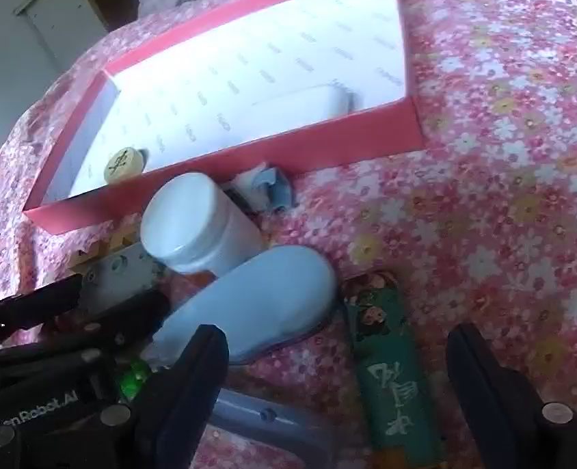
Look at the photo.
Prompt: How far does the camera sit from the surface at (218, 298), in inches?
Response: 6.5

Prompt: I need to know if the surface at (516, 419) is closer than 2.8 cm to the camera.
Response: No

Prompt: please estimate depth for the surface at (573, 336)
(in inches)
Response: 4.4

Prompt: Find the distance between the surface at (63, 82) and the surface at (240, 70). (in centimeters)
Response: 40.2

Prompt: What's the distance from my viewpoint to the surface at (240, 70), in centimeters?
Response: 29.0

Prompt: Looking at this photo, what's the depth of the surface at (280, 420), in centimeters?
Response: 13.7

